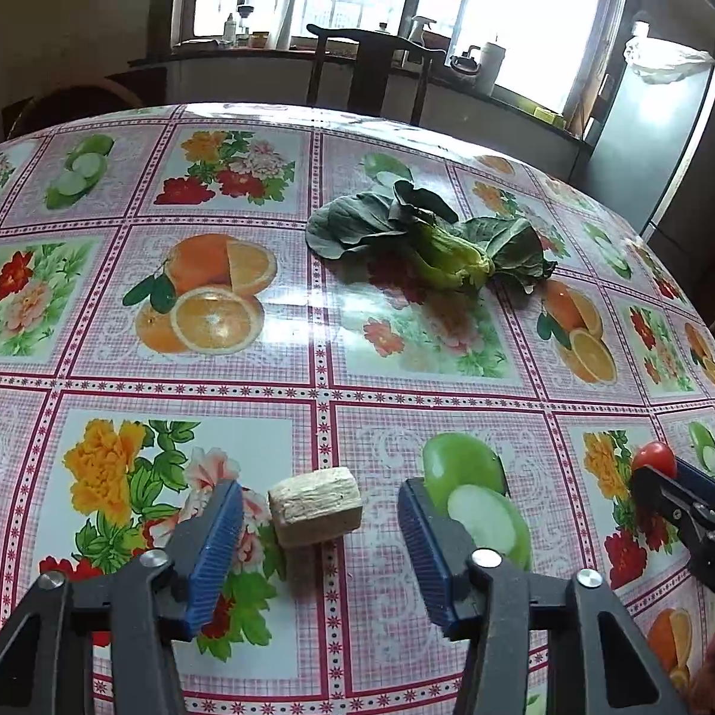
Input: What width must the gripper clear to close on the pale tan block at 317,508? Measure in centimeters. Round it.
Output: Approximately 3 cm.
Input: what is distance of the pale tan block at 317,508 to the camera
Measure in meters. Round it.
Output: Approximately 0.11 m.
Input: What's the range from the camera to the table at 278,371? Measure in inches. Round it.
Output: Approximately 6 in.
